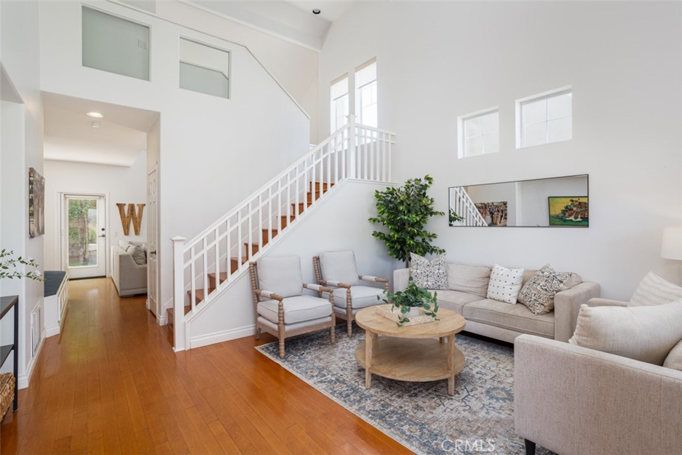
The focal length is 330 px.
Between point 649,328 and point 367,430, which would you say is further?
point 367,430

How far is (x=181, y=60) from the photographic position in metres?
4.59

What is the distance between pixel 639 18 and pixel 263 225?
201 inches

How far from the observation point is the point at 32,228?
9.87 feet

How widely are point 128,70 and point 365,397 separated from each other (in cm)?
470

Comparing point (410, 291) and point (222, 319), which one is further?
point (222, 319)

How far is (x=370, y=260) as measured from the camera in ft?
17.1

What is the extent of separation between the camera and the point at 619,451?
1.47 m

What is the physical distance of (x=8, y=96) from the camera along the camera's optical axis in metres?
2.58

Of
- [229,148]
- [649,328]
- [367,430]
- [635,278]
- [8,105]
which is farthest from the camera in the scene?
[229,148]

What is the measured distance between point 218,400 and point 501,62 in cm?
483

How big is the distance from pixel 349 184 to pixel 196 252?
242cm

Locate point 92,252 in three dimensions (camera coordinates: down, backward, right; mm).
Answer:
(642, -8586, -6483)

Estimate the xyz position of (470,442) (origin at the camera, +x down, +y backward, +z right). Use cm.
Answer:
(130, -200, 78)

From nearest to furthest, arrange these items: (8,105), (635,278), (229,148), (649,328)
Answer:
1. (649,328)
2. (8,105)
3. (635,278)
4. (229,148)

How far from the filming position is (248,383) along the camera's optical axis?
2.77 m

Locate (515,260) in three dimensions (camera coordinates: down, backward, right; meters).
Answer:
(0.42, -4.11, 2.17)

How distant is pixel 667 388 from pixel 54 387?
401 centimetres

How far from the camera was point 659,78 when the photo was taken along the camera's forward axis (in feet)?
9.91

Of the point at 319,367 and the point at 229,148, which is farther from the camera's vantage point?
the point at 229,148

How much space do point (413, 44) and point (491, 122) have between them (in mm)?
1953

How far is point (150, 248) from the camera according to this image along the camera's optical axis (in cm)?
535

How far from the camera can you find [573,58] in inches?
139
